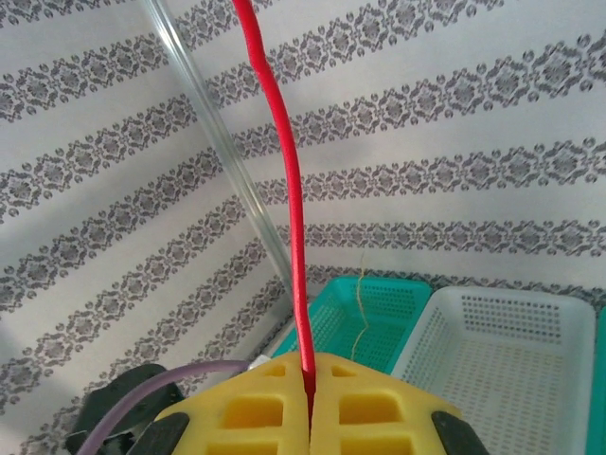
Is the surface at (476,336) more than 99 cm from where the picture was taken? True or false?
False.
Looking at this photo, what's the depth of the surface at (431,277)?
Around 81.6 cm.
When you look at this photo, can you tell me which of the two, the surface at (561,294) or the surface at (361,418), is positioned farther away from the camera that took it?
The surface at (561,294).
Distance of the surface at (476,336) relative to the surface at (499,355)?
Around 5.9 cm.
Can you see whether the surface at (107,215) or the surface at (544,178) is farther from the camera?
The surface at (107,215).
